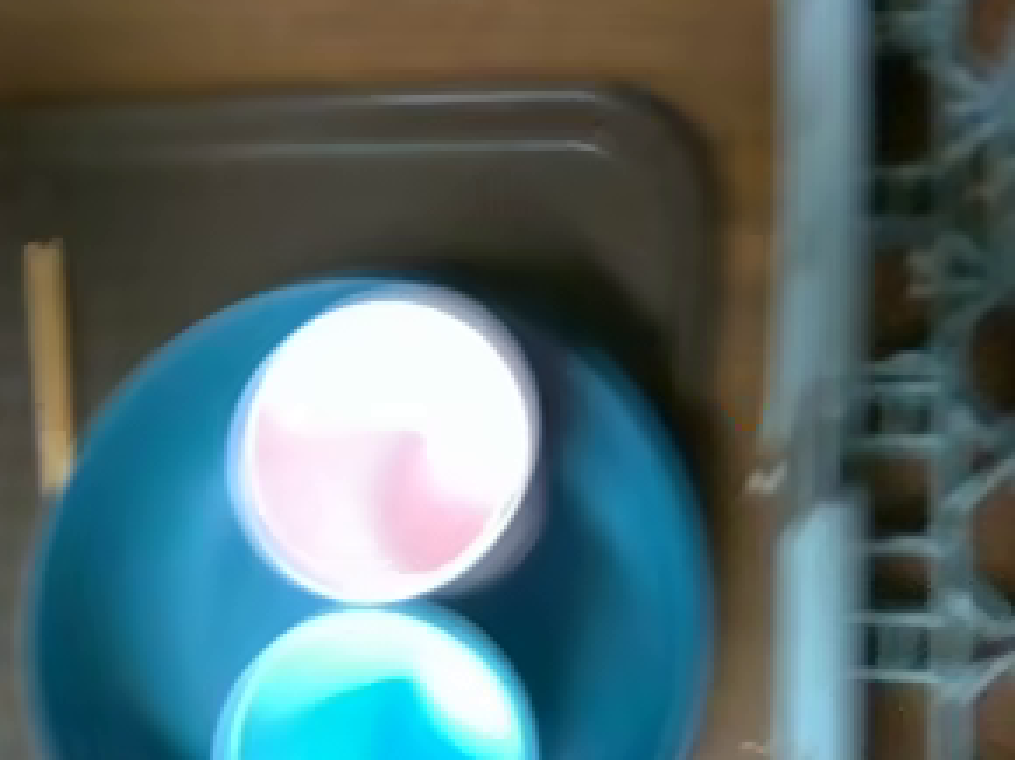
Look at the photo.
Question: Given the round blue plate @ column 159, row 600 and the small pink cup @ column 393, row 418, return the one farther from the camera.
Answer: The round blue plate lies farther out.

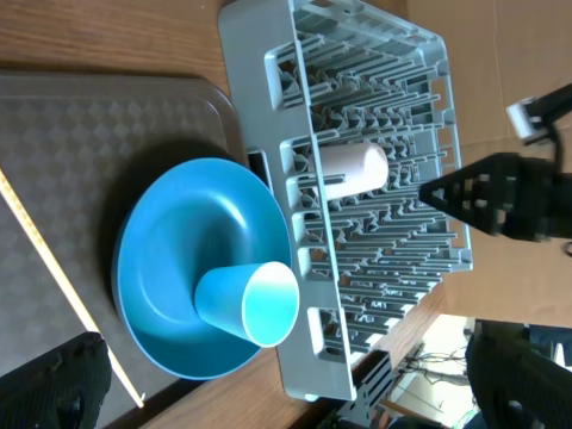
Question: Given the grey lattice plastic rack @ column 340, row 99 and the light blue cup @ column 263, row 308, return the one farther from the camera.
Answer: The grey lattice plastic rack lies farther out.

